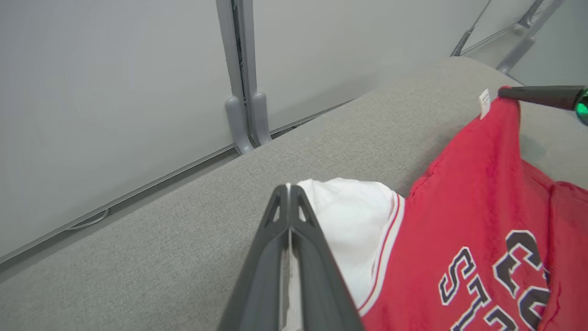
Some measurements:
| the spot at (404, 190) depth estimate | 30.0 cm |
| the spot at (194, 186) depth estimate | 28.7 cm |
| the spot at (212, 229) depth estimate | 25.3 cm |
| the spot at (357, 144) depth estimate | 34.8 cm |
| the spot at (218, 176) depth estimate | 30.0 cm |
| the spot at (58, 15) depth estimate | 24.4 cm |
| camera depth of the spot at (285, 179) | 29.5 cm |
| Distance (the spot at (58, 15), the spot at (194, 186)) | 26.2 cm |
